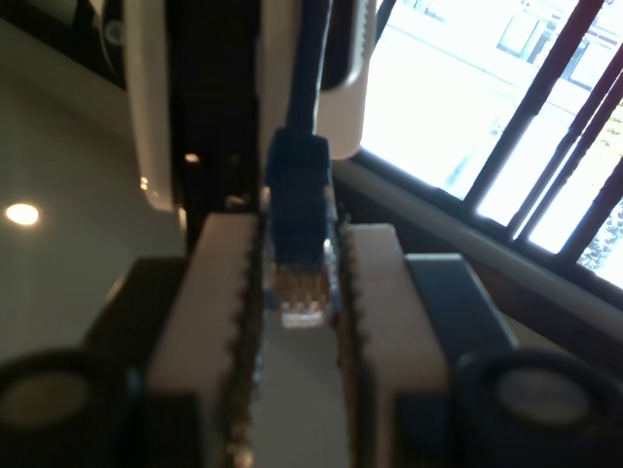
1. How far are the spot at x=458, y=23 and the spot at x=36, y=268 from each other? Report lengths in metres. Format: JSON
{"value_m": 2.33}
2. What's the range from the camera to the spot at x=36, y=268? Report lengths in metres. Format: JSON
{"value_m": 2.56}
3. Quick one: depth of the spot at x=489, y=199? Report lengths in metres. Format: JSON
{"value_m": 3.13}
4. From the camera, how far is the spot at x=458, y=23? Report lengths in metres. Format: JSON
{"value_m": 3.05}
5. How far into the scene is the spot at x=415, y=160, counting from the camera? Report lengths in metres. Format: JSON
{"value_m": 3.20}
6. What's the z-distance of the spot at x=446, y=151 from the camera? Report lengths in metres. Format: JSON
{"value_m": 3.15}
